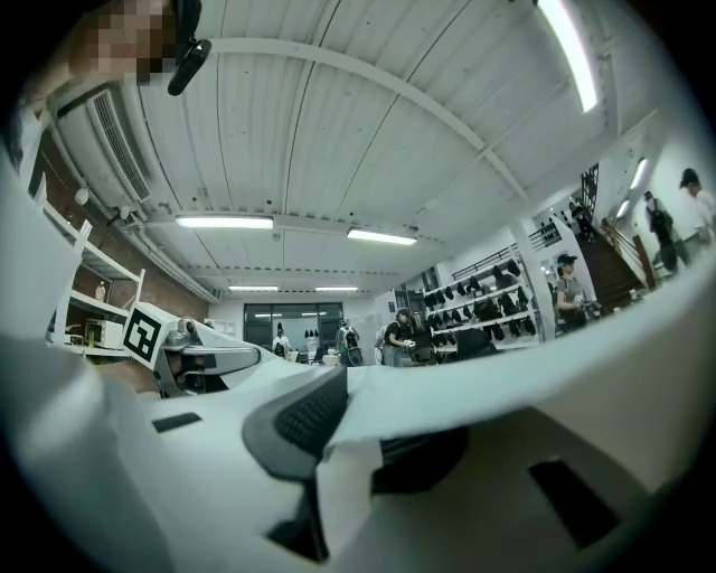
<question>Is the surface at <261, 148> further back in the scene than the surface at <311, 301>?</question>
<answer>no</answer>
<question>Is the surface at <328, 190> or the surface at <290, 269> the nearer one? Answer in a sentence.</question>
<answer>The surface at <328, 190> is nearer the lens.</answer>
<question>Find the distance between the surface at <285, 257> and the camera. Tell me briefly.</question>
<answer>About 11.2 feet from the camera.</answer>
<question>what is distance between the surface at <311, 301> and the surface at <411, 186>
Tell me briefly.</question>
<answer>Estimated: 13.1 feet.</answer>
<question>What's the camera depth reading for the surface at <411, 186>? Tell me briefly.</question>
<answer>Roughly 6.6 feet.</answer>
